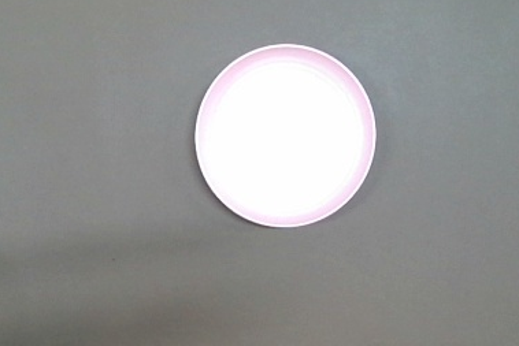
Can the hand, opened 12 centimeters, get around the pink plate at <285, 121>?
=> No.
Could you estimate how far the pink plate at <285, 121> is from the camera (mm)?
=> Looks like 589 millimeters.
